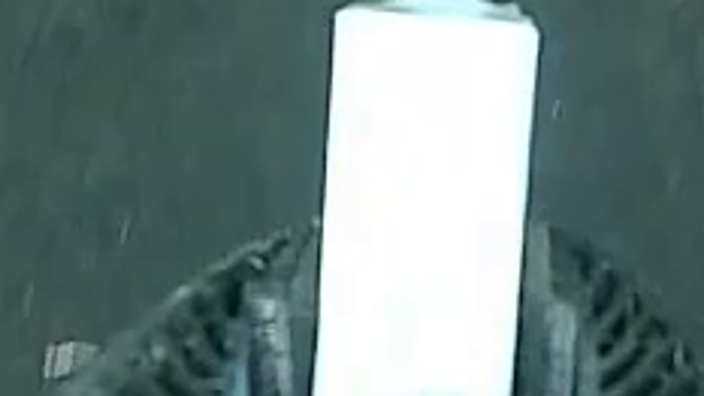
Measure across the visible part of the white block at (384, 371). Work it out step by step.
True size ≈ 1.8 cm
Opposite edges: (314, 367), (513, 379)
Apparent size = √((513 − 314)² + (379 − 367)²) = 199 px
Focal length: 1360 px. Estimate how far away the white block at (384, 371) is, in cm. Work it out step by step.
Depth = focal length × true size / apparent size = 1360 × 1.8 / 199 = 12.3 cm
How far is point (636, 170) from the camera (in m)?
0.210
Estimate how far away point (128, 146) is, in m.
0.209
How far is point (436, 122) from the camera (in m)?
0.120
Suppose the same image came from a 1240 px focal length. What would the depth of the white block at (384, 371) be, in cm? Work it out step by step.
Depth = focal length × true size / apparent size = 1240 × 1.8 / 199 = 11.2 cm
